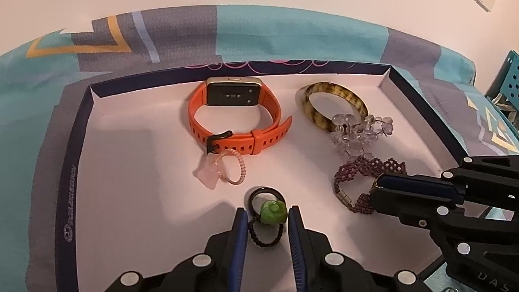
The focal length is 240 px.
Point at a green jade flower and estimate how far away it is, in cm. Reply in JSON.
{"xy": [273, 212], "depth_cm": 12.5}
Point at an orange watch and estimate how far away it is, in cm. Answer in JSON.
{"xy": [217, 90], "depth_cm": 17.2}
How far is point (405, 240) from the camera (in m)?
0.137
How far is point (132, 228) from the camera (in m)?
0.115
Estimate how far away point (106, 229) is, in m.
0.110
